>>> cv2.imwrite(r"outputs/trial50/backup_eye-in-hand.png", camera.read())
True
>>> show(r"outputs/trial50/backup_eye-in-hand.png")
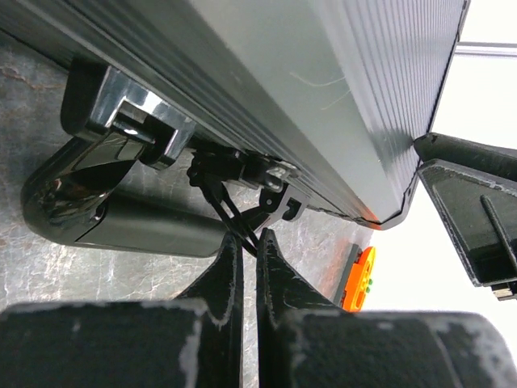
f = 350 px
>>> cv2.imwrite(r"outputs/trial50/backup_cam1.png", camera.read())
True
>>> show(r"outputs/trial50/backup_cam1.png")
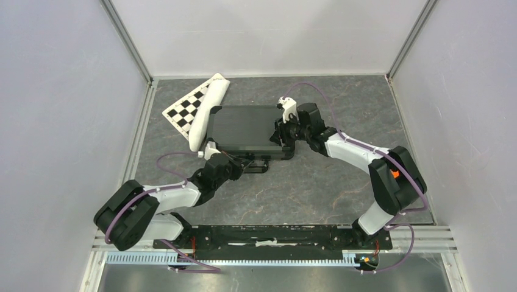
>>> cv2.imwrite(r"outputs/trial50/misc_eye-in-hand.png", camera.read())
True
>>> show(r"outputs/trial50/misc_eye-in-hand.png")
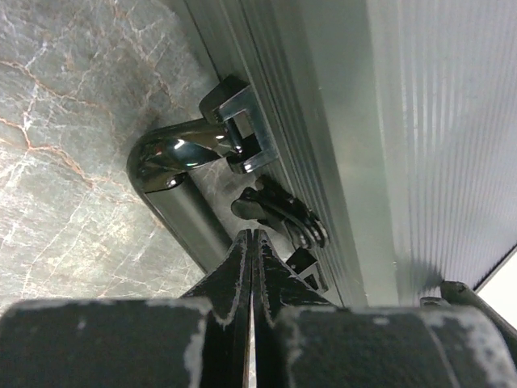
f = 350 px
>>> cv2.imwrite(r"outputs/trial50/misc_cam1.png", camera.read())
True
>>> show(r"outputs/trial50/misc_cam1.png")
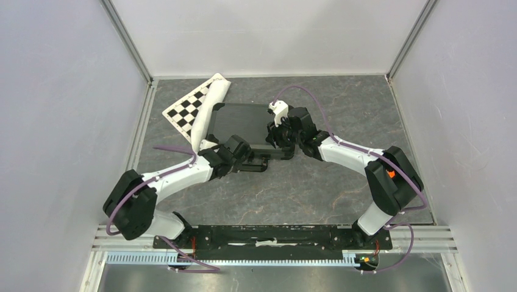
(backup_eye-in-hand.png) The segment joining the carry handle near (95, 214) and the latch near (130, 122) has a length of 44mm.
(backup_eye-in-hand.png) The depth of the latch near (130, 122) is 97mm.
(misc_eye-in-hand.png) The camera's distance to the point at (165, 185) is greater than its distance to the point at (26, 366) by 129mm.
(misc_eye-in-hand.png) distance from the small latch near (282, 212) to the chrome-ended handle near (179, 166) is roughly 54mm
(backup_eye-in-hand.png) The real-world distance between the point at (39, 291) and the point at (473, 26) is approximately 859mm.
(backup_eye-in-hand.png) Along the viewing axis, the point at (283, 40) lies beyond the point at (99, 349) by 32mm.
